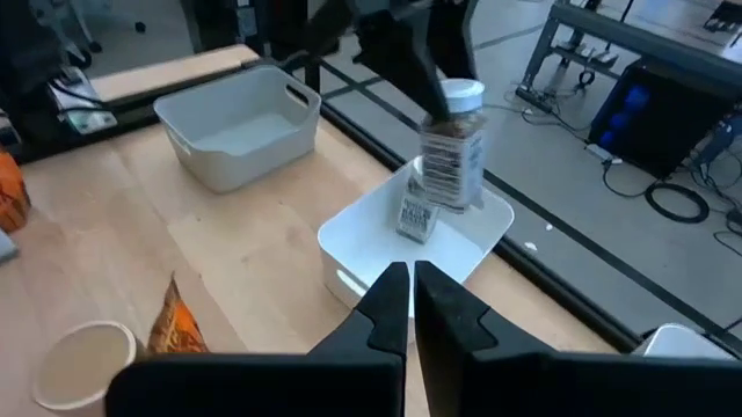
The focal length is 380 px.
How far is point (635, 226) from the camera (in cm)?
177.3
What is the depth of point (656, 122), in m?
1.95
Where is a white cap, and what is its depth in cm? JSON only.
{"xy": [462, 90], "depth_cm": 28.0}
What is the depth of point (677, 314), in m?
1.45
